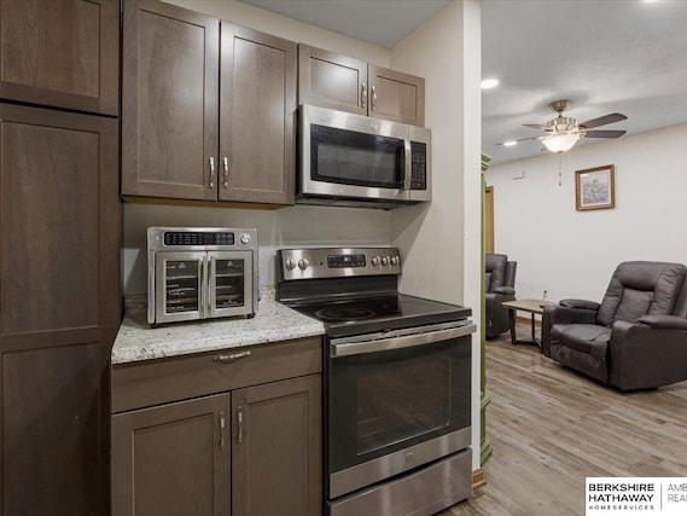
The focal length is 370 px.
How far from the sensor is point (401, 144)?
77.6 inches

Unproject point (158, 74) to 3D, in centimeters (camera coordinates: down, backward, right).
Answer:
(-74, -149, -74)

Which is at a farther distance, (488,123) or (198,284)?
(488,123)

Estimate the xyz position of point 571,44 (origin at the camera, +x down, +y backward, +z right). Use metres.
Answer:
(-1.39, -2.37, 1.48)

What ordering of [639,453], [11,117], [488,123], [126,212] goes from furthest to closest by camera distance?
[488,123], [639,453], [126,212], [11,117]

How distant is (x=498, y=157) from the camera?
5.58 m

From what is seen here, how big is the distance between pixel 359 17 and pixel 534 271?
185 inches

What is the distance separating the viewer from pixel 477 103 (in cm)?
192

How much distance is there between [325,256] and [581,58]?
229cm

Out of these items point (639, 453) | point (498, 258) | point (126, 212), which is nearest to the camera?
point (126, 212)

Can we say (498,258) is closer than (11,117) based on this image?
No

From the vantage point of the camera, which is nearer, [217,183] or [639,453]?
[217,183]

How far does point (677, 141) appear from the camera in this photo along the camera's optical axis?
3.99 metres

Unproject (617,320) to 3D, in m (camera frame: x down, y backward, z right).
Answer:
(0.59, -3.42, 2.57)

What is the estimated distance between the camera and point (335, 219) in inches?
89.5

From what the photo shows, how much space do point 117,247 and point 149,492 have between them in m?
0.87

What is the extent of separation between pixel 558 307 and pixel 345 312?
3055 millimetres

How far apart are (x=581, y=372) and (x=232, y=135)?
367cm

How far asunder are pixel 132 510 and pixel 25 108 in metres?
1.41

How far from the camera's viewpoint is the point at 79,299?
1.38 metres

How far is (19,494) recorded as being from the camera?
1305mm

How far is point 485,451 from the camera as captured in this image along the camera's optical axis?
2.15 meters

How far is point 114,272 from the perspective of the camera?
4.69 feet
